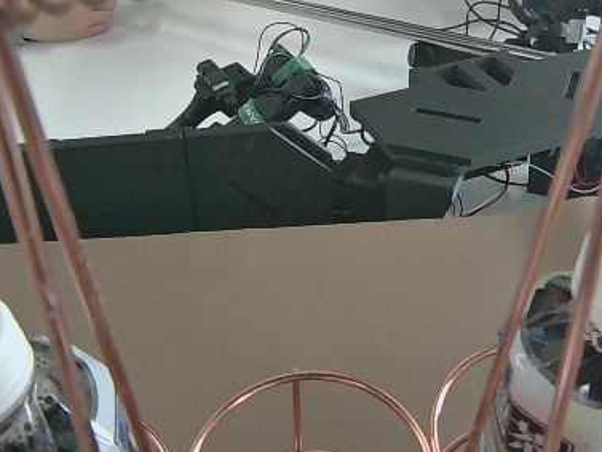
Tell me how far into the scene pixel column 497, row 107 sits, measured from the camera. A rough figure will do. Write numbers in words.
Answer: Twenty-three inches.
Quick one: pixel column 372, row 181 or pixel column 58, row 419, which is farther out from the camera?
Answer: Pixel column 372, row 181.
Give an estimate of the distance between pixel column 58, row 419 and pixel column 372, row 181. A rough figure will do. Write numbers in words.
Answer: Fifteen inches.
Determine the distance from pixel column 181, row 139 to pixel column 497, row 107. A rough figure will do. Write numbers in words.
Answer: Ten inches.
